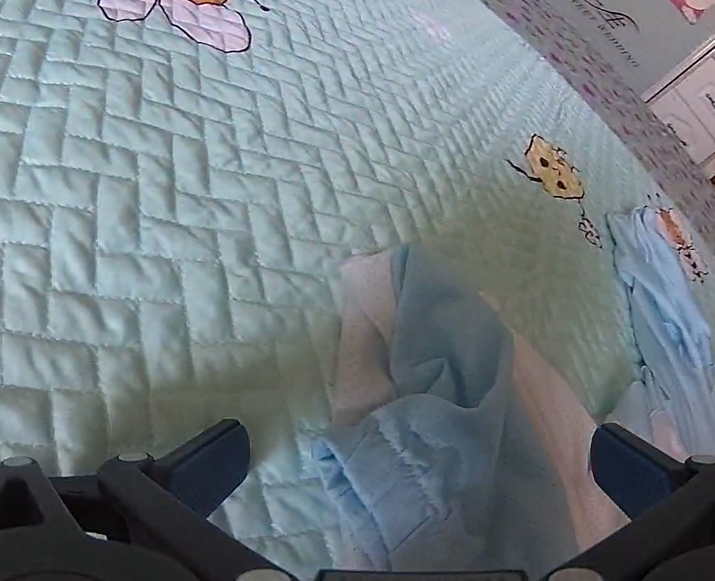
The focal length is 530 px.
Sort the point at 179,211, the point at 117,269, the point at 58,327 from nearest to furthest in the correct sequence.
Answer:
1. the point at 58,327
2. the point at 117,269
3. the point at 179,211

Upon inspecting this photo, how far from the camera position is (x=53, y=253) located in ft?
0.469

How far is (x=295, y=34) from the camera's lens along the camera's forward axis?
29.6 centimetres

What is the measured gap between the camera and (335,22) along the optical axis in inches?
13.49

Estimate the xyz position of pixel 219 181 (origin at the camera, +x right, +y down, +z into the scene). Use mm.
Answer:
(-54, -42, 200)

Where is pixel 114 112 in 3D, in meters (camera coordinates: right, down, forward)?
(-0.096, -0.068, 0.185)

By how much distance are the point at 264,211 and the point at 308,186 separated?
0.031 meters

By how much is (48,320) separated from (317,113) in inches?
6.99

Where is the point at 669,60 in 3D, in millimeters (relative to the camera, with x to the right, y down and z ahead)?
(1312, -1013, 1854)

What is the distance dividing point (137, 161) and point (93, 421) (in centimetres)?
9.7

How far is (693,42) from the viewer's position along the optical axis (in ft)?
5.775

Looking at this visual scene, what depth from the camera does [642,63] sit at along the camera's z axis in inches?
75.33

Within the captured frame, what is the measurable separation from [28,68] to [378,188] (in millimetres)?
171

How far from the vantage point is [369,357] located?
0.191m

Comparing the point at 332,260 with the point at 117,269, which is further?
the point at 332,260

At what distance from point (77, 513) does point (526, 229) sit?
0.306 metres

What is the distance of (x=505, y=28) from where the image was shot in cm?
64.6

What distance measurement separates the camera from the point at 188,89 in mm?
219

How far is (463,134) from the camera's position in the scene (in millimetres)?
353

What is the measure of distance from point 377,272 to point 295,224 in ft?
0.125

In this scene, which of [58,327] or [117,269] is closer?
[58,327]

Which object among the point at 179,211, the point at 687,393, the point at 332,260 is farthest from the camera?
the point at 687,393

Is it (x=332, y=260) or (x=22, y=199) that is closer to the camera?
(x=22, y=199)
